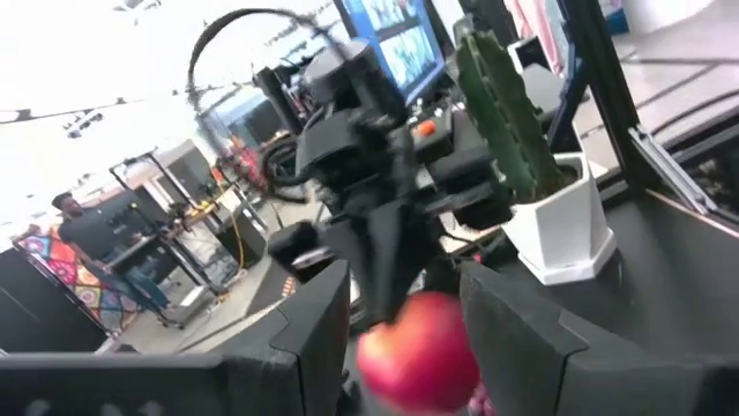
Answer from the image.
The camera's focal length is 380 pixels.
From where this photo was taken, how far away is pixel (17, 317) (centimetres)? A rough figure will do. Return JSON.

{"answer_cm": 369}

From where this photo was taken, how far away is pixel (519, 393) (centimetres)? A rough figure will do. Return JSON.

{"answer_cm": 7}

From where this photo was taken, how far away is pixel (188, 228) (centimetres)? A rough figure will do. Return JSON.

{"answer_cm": 414}

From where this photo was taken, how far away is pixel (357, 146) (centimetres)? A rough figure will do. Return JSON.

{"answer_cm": 25}

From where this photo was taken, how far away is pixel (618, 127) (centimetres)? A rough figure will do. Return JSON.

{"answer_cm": 56}

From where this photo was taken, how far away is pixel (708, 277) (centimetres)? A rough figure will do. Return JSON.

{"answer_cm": 41}

